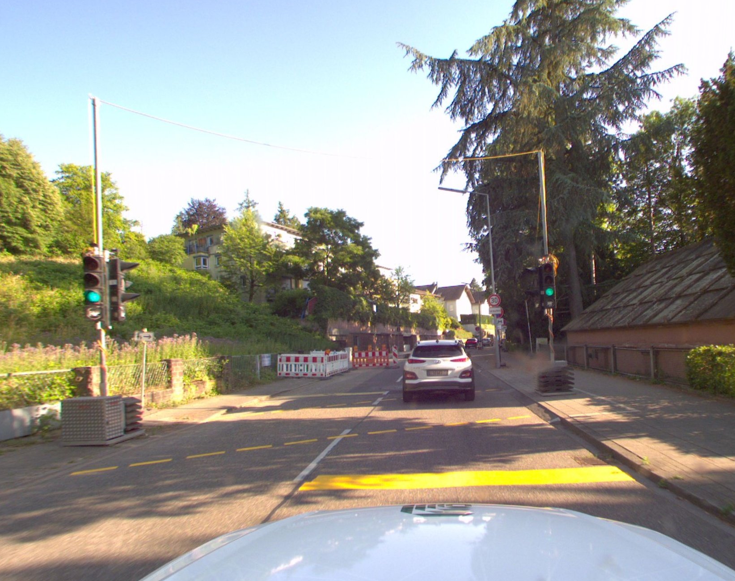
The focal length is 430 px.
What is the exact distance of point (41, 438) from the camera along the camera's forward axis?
8.72 m

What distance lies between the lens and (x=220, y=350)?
16143 mm

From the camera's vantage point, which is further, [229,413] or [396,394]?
[396,394]

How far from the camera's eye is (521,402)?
969 cm

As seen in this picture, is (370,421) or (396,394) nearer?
(370,421)

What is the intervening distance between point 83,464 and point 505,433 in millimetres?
6419

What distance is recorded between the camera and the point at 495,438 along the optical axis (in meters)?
6.29

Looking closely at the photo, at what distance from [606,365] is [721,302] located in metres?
7.27

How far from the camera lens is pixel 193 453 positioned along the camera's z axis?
22.9 ft

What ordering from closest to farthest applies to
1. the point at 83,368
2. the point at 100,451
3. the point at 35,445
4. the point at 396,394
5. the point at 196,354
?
1. the point at 100,451
2. the point at 35,445
3. the point at 83,368
4. the point at 396,394
5. the point at 196,354

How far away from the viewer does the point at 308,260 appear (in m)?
47.0

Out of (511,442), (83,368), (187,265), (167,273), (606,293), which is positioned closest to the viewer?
(511,442)

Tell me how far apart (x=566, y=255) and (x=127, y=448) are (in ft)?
76.2

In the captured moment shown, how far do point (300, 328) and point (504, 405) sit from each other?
1096 inches

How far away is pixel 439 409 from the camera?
30.9 feet

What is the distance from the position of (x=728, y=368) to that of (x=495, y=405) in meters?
4.70

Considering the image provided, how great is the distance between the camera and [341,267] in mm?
42562

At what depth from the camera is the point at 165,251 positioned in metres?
48.6

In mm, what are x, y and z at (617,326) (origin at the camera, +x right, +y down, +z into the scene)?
(9191, 1256, 14762)

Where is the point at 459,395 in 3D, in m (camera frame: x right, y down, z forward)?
(2.25, 2.50, 10.15)

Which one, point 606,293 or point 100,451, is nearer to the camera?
point 100,451

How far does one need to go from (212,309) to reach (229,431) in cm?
2227

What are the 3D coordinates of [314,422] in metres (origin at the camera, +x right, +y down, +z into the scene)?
(-1.03, 2.64, 8.73)
